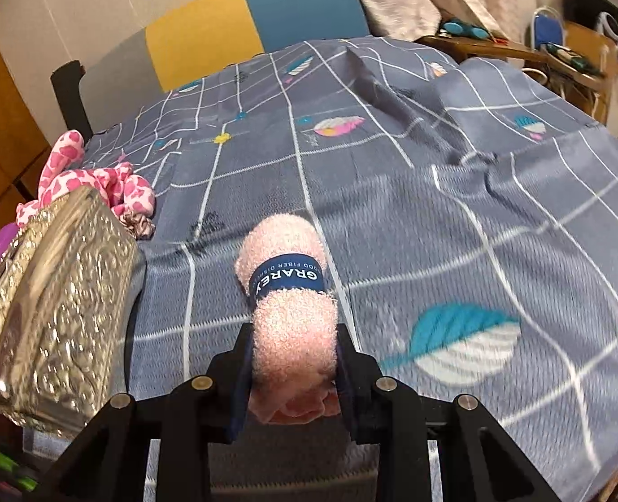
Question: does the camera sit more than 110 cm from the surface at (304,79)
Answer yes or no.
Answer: No.

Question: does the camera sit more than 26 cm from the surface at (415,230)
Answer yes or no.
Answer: No.

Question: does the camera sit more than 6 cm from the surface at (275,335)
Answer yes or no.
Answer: Yes.

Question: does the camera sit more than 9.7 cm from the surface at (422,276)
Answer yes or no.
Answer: Yes.

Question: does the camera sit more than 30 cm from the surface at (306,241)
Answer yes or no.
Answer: No.

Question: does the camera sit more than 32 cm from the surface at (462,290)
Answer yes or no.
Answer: No.

